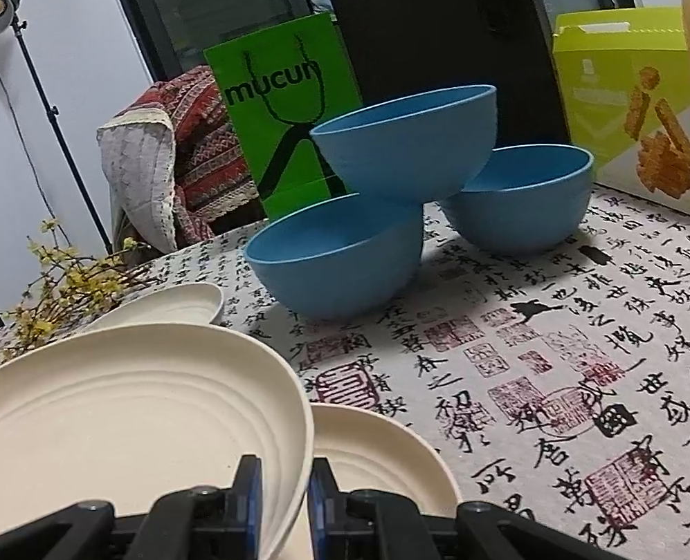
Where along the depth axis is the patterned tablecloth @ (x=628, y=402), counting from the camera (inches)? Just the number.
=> 9.6
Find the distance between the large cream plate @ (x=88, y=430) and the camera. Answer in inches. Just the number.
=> 7.2
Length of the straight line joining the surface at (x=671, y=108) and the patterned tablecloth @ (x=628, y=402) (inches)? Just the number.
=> 12.4
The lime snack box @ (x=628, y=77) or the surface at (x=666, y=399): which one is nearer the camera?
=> surface at (x=666, y=399)
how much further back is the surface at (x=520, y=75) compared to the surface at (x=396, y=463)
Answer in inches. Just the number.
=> 12.8
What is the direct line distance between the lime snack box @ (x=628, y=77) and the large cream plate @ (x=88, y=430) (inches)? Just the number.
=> 21.1
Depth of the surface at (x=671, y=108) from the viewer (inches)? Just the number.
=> 15.5
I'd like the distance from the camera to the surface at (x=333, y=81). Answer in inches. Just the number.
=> 26.0
